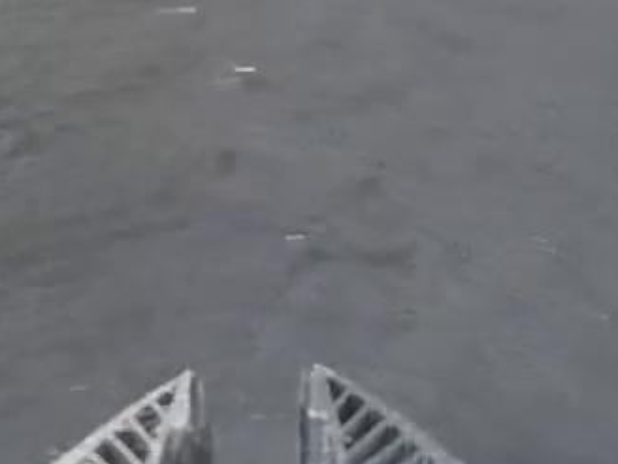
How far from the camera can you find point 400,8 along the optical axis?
21.4cm

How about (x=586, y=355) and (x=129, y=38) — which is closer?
(x=586, y=355)

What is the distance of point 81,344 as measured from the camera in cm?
17.9

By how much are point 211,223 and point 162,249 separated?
12 millimetres

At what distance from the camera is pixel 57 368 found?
0.177 metres

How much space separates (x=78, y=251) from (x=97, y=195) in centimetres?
1.4

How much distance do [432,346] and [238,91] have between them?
0.075 meters

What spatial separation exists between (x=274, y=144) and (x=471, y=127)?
0.046 metres

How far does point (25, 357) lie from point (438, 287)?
0.089 metres

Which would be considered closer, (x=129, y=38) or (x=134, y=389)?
(x=134, y=389)

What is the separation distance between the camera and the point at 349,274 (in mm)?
186

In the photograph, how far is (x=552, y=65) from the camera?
208mm

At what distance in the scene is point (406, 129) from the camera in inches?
7.89

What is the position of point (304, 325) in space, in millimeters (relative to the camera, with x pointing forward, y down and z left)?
(182, 20, 1)

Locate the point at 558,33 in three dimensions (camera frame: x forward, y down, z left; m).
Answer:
(0.211, -0.047, -0.060)

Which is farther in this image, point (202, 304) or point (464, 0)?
point (464, 0)

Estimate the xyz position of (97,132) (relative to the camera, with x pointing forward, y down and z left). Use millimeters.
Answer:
(199, -23, 49)

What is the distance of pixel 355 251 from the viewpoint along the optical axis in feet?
0.618

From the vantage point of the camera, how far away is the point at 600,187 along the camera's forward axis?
195mm

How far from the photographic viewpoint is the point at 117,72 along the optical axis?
20.5cm

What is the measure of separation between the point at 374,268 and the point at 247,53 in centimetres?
6.2
